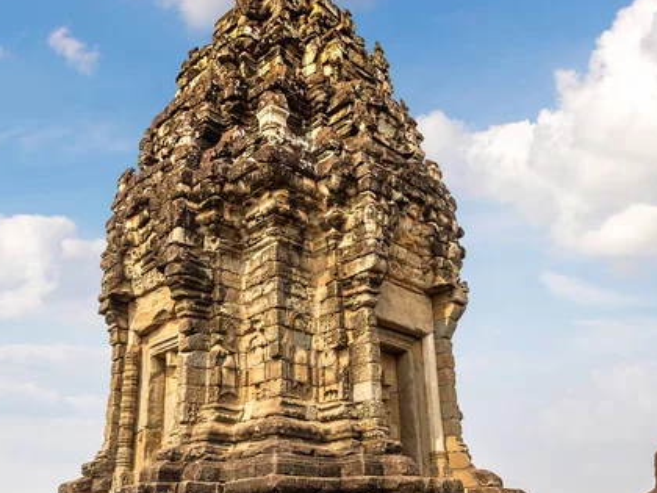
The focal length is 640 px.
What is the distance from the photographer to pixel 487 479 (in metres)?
8.71

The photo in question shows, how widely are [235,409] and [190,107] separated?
5146 millimetres

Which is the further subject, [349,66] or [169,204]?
[349,66]

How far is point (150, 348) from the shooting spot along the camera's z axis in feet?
31.9

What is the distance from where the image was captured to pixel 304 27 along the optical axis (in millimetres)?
11117

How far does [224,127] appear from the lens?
977cm

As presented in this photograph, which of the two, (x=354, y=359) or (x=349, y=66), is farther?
(x=349, y=66)

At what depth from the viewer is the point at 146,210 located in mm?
9694

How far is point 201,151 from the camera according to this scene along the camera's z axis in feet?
30.5

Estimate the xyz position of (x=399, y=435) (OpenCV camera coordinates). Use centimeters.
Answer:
(100, 266, 903)

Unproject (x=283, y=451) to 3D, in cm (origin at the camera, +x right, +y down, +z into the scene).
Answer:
(-47, 215, 665)

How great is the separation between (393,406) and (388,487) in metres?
2.50

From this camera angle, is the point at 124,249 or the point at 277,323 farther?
the point at 124,249

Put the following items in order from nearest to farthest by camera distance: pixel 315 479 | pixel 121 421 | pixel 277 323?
pixel 315 479, pixel 277 323, pixel 121 421

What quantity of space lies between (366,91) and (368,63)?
5.01 feet

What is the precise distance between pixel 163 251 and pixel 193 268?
1.91 feet

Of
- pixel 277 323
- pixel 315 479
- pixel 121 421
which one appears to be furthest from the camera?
pixel 121 421

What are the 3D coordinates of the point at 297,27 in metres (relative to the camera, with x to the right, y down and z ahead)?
(-0.53, -3.77, 11.15)

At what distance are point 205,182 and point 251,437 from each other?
3.45 m

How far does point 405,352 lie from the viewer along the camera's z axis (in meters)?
9.47

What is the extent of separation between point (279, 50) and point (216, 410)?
5.87m

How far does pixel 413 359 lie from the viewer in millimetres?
9471

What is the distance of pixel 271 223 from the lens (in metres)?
8.19
